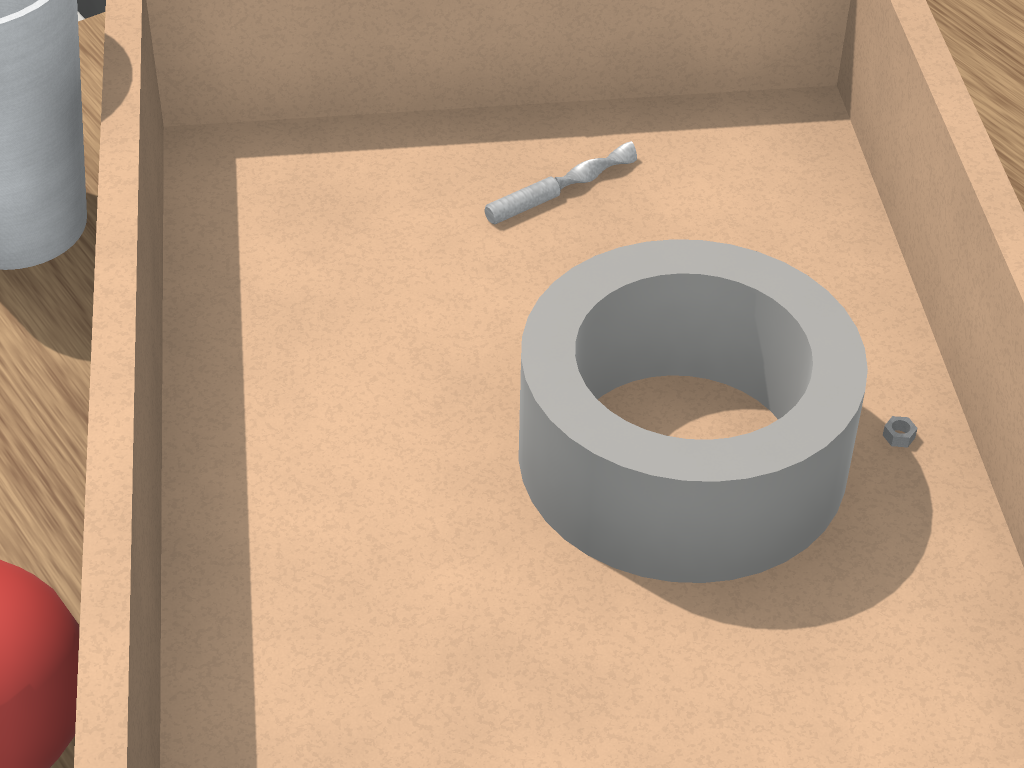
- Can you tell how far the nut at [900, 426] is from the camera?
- about 67.7 centimetres
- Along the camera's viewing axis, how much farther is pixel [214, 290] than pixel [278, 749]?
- about 14.0 centimetres
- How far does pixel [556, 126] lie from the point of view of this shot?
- about 79.5 centimetres
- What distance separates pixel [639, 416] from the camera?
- about 68.2 centimetres
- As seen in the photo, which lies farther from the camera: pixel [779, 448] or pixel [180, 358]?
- pixel [180, 358]
